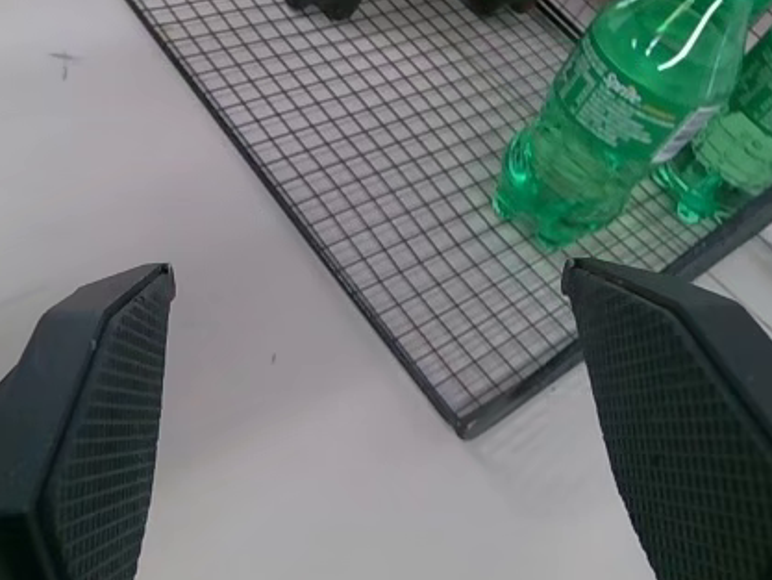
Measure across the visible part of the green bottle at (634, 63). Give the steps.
Physical size: about 6.2 cm
Opposite edges: (593, 25), (703, 127)
Size in pixels = sqrt((703 - 593)^2 + (127 - 25)^2) = 150 px
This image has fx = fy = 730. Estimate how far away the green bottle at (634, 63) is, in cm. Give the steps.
Distance from the camera = focal length * physical size / size in pixels = 730 * 6.2 / 150 = 30.2 cm
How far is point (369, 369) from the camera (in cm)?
30.5
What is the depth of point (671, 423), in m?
0.08
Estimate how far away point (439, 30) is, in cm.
45.3
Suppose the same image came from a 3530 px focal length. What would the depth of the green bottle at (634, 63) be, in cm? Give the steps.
Distance from the camera = focal length * physical size / size in pixels = 3530 * 6.2 / 150 = 145.9 cm
